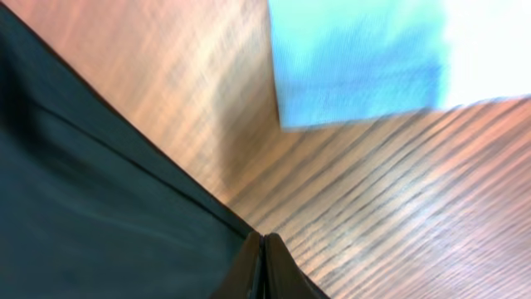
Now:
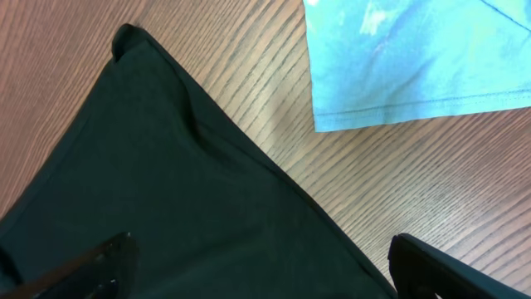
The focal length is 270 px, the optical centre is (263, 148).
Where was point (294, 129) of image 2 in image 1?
[238, 123]
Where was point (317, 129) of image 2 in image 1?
[285, 122]
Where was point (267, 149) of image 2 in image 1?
[188, 163]
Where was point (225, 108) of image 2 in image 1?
[93, 79]
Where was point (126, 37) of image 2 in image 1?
out of view
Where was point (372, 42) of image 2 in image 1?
out of view
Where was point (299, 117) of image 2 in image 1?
[247, 96]
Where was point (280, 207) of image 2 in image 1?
[222, 266]
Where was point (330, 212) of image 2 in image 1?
[313, 273]
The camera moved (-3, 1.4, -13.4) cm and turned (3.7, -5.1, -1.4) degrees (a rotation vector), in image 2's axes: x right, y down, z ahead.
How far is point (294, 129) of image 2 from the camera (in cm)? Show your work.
Same point in image 1: (238, 123)
Lens distortion: small
With the camera's turn undone = (238, 123) rotated by (-3.7, 5.1, 1.4) degrees = (263, 140)
Disparity in x = 263 - 294 = -31 px
Pixels from centre = 263 - 263 = 0 px
Depth = (focal length * move right - pixels from centre * move ahead) / disparity = (270 * (-3) - 0 * (-13.4)) / (-31) = (-810 - 0) / (-31) = -810 / (-31) = 26.1 cm
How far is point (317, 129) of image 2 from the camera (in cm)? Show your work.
Same point in image 1: (285, 122)
Lens distortion: small
With the camera's turn undone = (285, 122) rotated by (-3.7, 5.1, 1.4) degrees = (310, 140)
Disparity in y = 140 - 129 = 11 px
Pixels from centre = 140 - 148 = -8 px
Depth = (focal length * move down - pixels from centre * move ahead) / disparity = (270 * 1.4 - (-8) * (-13.4)) / 11 = (378 - 107.2) / 11 = 270.8 / 11 = 24.6 cm
